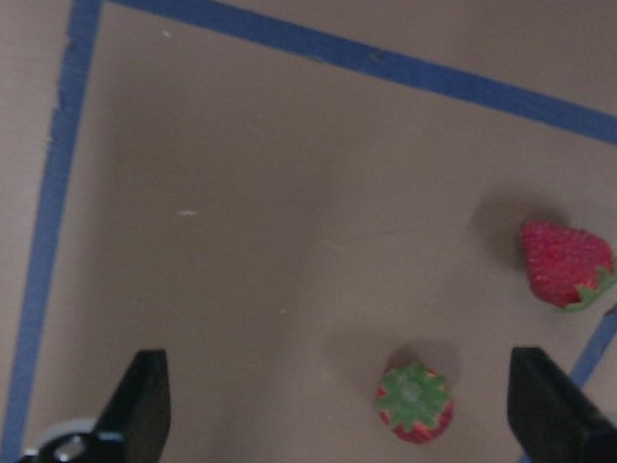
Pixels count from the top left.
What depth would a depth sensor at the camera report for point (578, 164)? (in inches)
8.6 inches.
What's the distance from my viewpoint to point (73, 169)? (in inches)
8.3 inches.
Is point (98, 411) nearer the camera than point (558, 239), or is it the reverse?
Point (558, 239).
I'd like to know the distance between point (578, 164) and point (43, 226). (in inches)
8.2 inches.
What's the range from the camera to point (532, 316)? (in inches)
9.7 inches.
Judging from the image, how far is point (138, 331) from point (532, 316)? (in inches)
6.6 inches.
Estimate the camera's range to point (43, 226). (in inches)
8.6 inches.
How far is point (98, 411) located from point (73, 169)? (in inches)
4.4 inches.
